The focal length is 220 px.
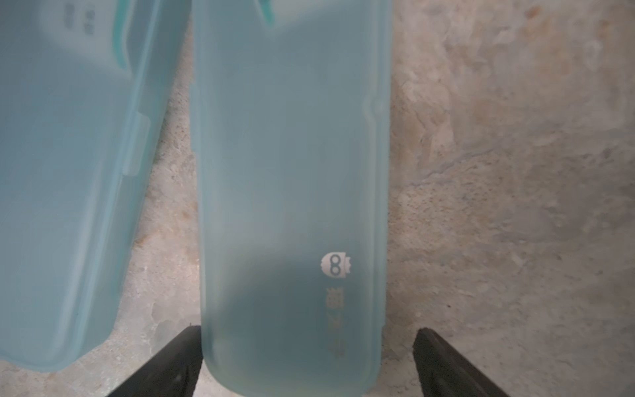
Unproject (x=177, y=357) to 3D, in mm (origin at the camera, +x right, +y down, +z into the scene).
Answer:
(-47, 50, 79)

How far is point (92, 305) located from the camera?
0.106 m

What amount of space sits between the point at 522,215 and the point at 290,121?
0.355 feet

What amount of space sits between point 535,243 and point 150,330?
0.619 feet

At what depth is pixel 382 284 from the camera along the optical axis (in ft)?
0.334

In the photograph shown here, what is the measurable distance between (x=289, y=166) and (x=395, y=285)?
2.77 inches

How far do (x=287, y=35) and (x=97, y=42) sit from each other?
8.2 centimetres

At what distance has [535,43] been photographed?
0.307ft

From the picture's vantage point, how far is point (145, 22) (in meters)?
0.094

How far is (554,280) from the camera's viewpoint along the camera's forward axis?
0.097m

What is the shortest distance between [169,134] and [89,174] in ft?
0.124

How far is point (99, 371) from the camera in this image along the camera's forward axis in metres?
0.121

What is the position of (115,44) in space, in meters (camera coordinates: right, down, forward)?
(-0.083, -0.065, 0.096)

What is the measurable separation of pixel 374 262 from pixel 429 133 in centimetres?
5.9

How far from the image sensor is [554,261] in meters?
0.097

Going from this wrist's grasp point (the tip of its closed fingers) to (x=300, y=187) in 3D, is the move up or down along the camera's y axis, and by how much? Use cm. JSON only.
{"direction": "up", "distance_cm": 5.9}

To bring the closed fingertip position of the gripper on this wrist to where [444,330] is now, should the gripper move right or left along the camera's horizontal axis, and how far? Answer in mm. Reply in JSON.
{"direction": "right", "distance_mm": 57}

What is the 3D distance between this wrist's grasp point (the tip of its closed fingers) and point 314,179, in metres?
0.062

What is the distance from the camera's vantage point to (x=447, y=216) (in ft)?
0.329

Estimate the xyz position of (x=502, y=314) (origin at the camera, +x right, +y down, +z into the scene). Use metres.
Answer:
(0.087, 0.045, 0.100)

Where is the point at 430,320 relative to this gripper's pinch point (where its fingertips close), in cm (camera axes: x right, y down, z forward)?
(5.1, -0.2, 0.8)

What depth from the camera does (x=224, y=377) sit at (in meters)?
0.094
